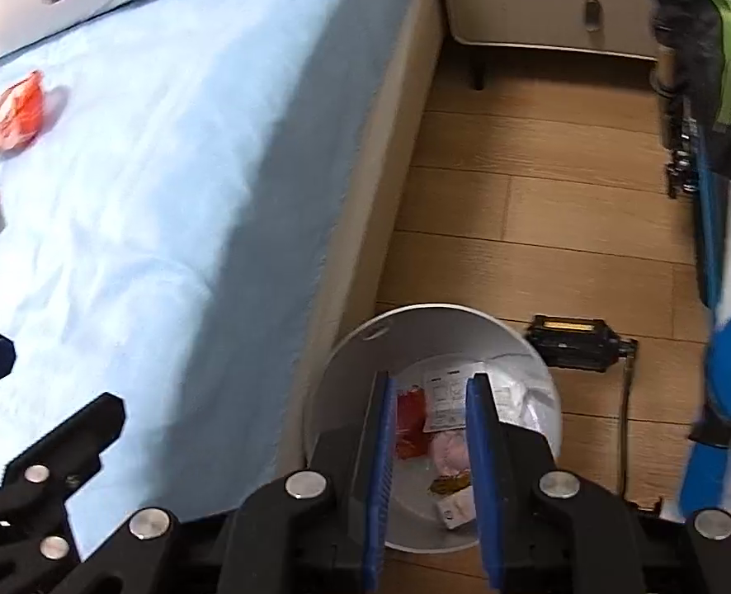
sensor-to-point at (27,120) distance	37.1 centimetres
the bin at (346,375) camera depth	51.1 centimetres
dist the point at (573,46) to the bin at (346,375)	62.4 centimetres
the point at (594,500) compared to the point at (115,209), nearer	the point at (594,500)
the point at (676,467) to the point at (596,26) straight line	67.6 centimetres
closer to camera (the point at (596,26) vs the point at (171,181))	the point at (171,181)
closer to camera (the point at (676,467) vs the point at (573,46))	the point at (676,467)
